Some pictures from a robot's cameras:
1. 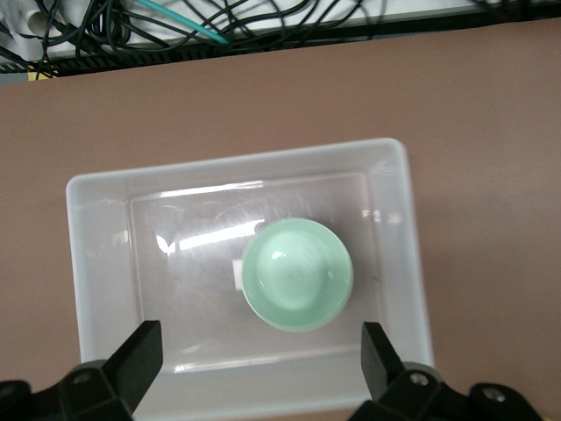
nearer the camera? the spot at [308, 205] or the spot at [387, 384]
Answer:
The spot at [387, 384].
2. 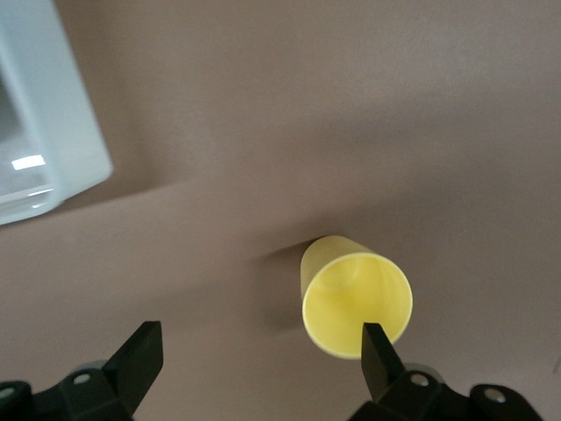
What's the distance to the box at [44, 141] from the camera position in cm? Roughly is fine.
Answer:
18 centimeters.
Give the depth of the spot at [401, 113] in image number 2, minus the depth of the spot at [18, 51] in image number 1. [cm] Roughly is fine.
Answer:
-16 centimeters.
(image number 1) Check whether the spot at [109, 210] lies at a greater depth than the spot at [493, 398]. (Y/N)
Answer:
Y.
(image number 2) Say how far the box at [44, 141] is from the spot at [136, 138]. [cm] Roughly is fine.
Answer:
9 centimeters.
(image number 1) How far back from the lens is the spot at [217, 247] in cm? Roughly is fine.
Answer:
41 centimeters.
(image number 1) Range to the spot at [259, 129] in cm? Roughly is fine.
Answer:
42 centimeters.
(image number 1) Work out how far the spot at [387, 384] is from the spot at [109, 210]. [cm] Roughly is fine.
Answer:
36 centimeters.
